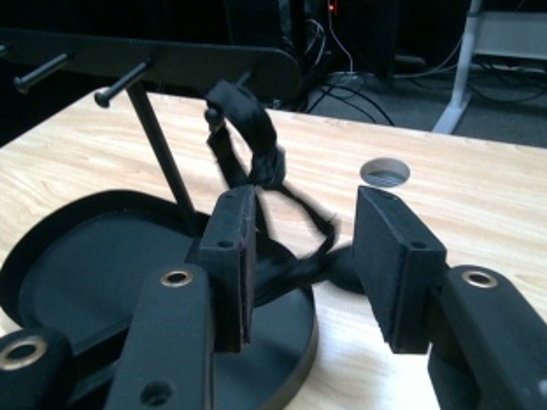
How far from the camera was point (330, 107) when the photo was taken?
169.8cm

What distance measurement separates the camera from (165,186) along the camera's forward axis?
43.6 cm

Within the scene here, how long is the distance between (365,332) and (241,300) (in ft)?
0.714

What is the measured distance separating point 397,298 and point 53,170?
0.530 meters

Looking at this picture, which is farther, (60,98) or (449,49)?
(449,49)

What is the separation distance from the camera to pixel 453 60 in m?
1.687

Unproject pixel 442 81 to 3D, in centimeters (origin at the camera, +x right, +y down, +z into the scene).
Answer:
(77.0, -56.3, 172.5)

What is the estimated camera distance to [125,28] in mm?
1275

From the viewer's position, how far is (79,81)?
1.170 metres

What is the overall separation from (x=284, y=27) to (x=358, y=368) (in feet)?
5.134

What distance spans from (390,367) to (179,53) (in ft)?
0.755

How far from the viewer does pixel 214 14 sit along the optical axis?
140.7 cm

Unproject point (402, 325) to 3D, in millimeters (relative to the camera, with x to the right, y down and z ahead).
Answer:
(27, 25, 78)

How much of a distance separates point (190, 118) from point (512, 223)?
414 mm

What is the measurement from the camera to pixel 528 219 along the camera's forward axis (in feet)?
1.044

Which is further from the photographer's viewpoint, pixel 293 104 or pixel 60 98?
pixel 293 104

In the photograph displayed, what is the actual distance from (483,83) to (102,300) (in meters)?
1.821

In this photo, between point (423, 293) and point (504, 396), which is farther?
point (423, 293)

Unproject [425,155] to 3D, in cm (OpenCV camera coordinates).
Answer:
(16.0, -5.3, 40.2)

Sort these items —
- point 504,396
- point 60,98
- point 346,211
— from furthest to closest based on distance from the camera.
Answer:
point 60,98 > point 346,211 > point 504,396

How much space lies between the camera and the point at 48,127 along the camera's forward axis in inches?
23.58

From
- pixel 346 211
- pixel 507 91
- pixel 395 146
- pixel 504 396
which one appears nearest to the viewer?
pixel 504 396

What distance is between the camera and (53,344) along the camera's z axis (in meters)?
0.058
